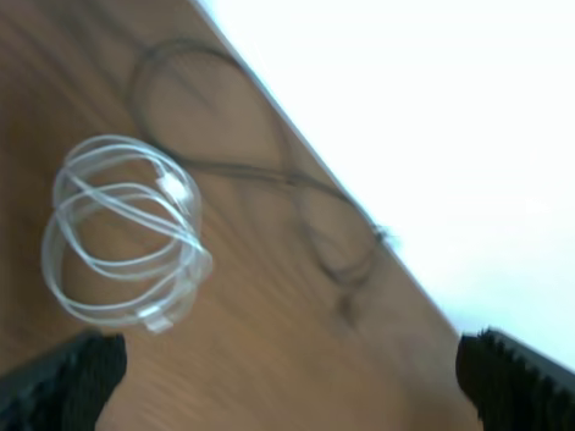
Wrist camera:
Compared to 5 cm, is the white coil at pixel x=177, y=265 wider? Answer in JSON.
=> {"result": true}
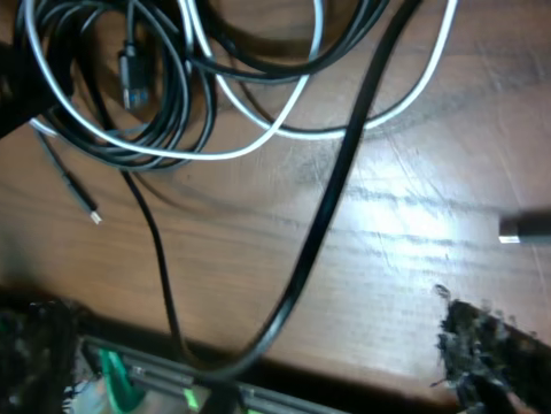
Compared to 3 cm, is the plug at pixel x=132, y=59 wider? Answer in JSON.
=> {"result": false}
